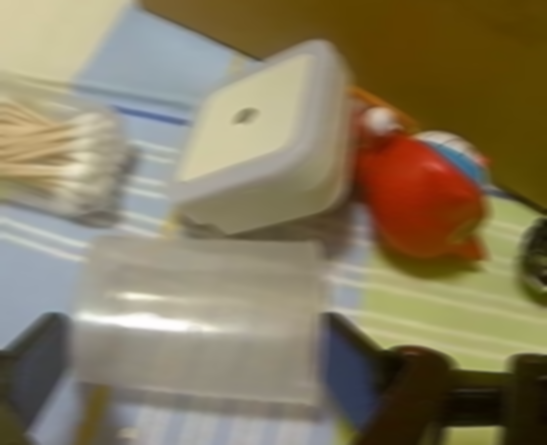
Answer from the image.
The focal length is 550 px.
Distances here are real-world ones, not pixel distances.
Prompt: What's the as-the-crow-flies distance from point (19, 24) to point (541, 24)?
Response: 25.5 cm

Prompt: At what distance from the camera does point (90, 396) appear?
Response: 16.8 cm

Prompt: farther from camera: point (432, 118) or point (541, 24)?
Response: point (432, 118)

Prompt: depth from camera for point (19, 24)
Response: 26.8 cm

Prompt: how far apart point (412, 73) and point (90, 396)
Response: 16.8 cm

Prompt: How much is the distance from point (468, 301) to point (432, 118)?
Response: 7.6 cm

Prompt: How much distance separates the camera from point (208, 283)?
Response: 14.1 cm

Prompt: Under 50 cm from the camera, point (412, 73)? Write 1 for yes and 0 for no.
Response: 1

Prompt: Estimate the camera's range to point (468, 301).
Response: 20.1 cm

